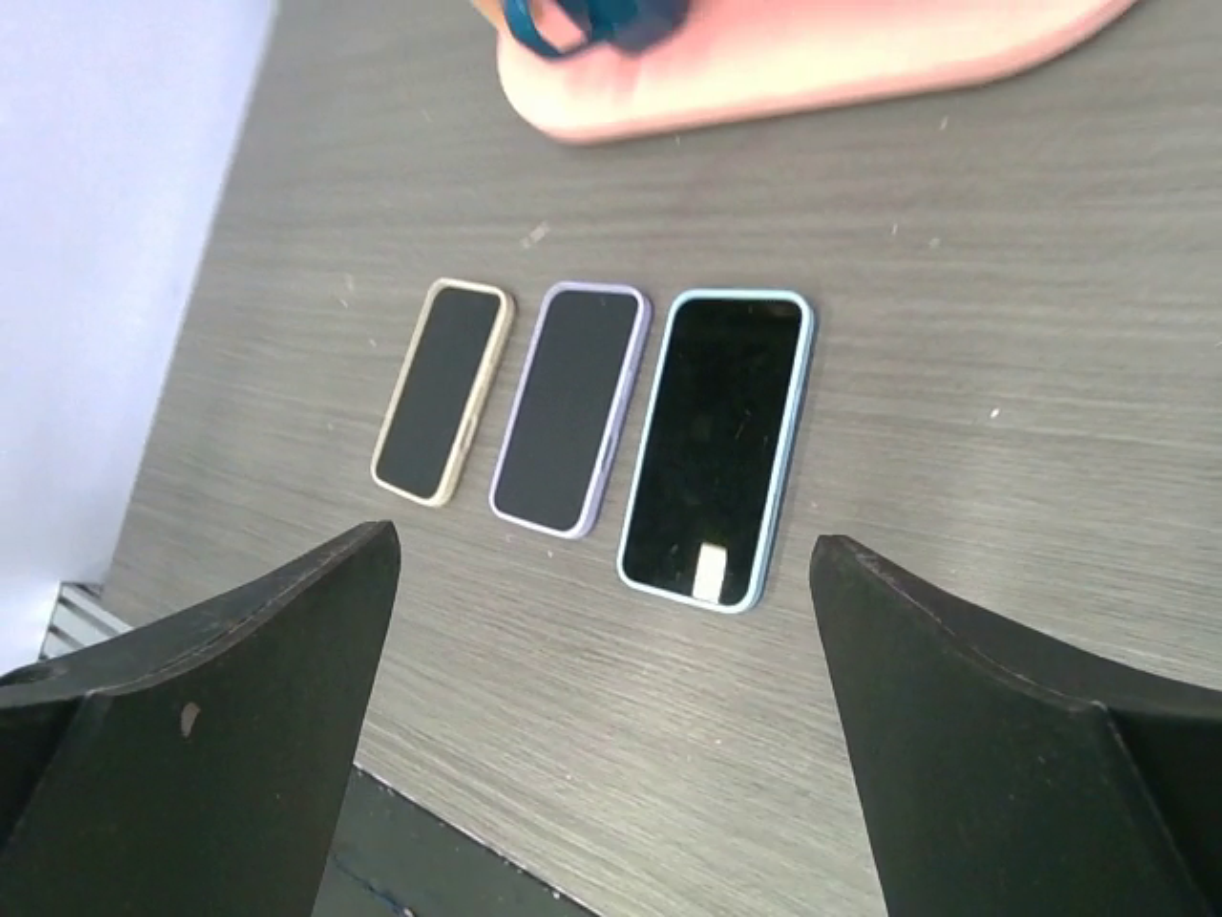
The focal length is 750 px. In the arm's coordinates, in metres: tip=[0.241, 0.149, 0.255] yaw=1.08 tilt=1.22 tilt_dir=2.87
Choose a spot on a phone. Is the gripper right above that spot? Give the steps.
Phone: at (736, 344)
Going straight down, the gripper lands at: (879, 621)
Offset right in the image ≈ -0.057 m
Offset up in the image ≈ 0.145 m
Image right, in the arm's axes = (cos(yaw), sin(yaw)) = (cos(1.08), sin(1.08)) = (0.471, 0.882)
Image up, in the arm's axes = (-sin(yaw), cos(yaw)) = (-0.882, 0.471)
Move = offset right * image right + offset up * image up = -0.057 * (0.471, 0.882) + 0.145 * (-0.882, 0.471) = (-0.155, 0.018) m
New position = tip + move = (0.241, 0.149) + (-0.155, 0.018) = (0.086, 0.167) m
Length of the move = sqrt((-0.155)^2 + 0.018^2) = 0.156 m
Lined up (within 0.02 m)? 0.156 >= 0.02, so no
